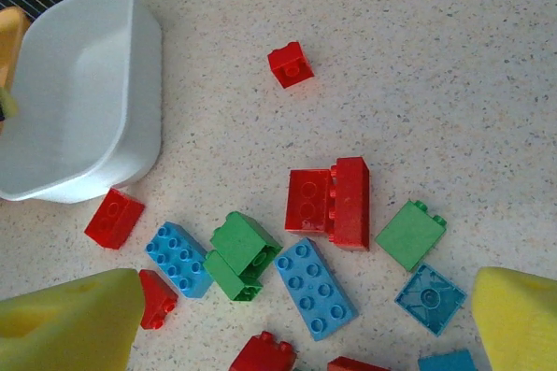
[request] Would the white tub at (81, 137) mostly fit inside a crop of the image's right half?
[reply] no
[request] If the green brick at (412, 233) were moved to the other side of the long blue brick at (175, 251), which way would it travel in the picture, left or right?
[reply] left
[request] Would packing the green brick at (412, 233) away shrink the tally of items left of the gripper in the camera's view?
[reply] no
[request] Suppose the long blue brick at (175, 251) stays put and the gripper edges right from the camera's view. Does the gap between them shrink?
[reply] no
